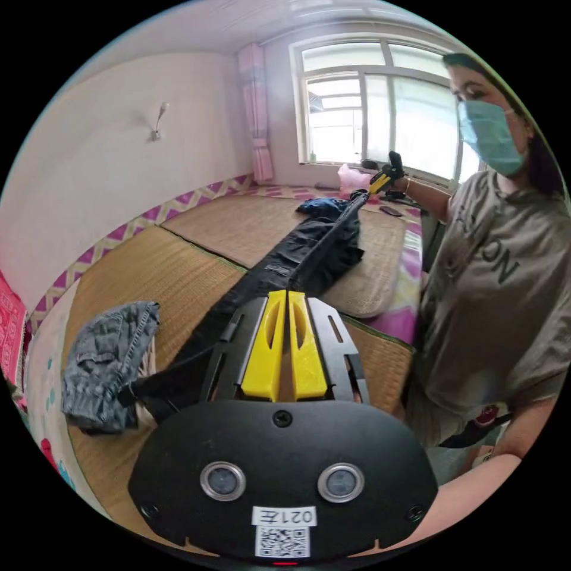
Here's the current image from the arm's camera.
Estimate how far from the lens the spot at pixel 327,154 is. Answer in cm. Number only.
170.9

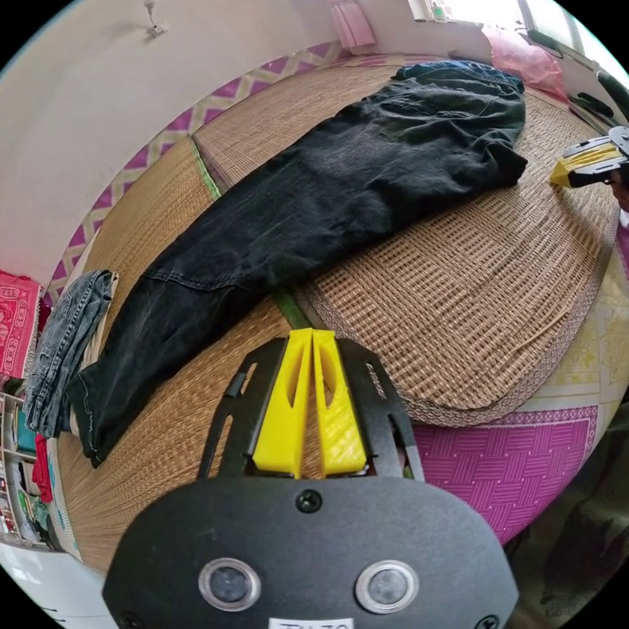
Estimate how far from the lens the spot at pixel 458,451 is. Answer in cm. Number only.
13.1

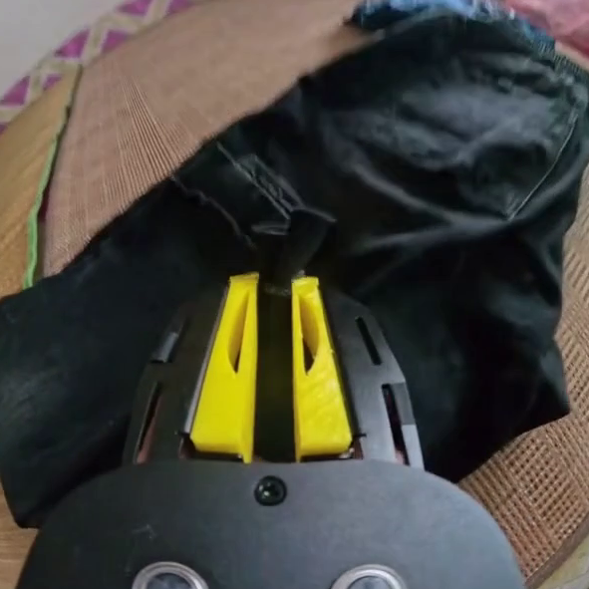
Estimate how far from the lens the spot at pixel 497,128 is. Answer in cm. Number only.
18.9

